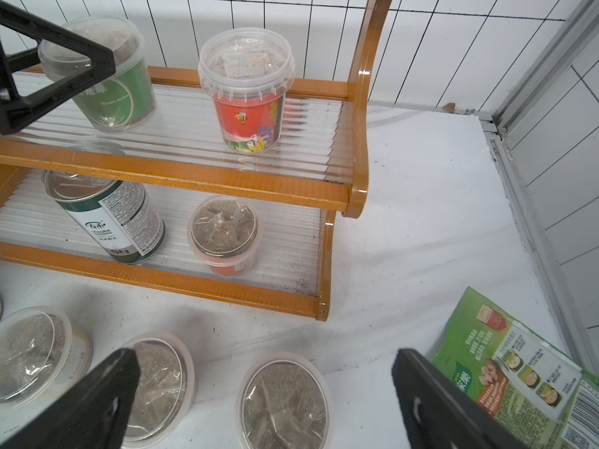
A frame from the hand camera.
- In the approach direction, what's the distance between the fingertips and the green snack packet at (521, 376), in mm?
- 106 millimetres.
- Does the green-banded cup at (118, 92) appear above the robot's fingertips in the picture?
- Yes.
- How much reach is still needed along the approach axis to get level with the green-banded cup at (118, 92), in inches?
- 6.6 inches.
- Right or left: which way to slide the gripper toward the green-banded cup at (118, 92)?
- Left.
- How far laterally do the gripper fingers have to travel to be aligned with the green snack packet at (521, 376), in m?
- Right 0.249 metres.
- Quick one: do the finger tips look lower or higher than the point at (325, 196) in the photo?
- Lower.
